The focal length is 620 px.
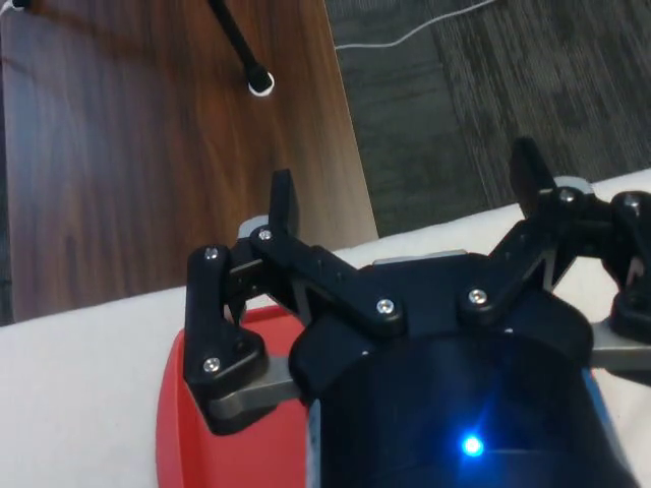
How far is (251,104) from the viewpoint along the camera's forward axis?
70.7cm

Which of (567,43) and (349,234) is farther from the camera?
(567,43)

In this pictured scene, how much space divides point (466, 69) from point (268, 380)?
151.3 cm

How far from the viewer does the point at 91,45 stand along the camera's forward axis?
0.75 m

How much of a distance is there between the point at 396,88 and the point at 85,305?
107.4cm

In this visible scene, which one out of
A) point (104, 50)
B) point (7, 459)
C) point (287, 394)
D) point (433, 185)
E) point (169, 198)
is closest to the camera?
point (287, 394)

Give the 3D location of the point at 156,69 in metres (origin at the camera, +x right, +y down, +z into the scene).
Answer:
(-0.201, -0.218, 0.731)

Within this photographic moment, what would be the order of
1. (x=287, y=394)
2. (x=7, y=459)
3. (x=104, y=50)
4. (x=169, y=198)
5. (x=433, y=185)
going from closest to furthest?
(x=287, y=394) → (x=7, y=459) → (x=169, y=198) → (x=104, y=50) → (x=433, y=185)

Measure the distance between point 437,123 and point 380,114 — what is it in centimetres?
14.0

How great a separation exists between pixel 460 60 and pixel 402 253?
3.507 feet

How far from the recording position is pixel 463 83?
1.53m

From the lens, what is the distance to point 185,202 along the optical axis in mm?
691

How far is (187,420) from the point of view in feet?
1.90

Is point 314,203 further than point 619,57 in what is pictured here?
No

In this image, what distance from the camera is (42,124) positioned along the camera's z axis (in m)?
0.72

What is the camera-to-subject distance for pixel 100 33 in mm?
749

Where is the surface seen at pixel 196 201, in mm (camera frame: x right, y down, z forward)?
(-146, -59, 690)

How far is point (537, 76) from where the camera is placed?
152.4 centimetres

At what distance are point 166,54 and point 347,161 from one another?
25.6 cm

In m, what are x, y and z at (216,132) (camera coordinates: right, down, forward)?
(-0.127, -0.139, 0.704)

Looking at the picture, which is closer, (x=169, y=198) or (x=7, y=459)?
(x=7, y=459)

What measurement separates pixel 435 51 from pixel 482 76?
5.28 inches

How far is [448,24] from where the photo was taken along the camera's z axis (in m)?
1.58
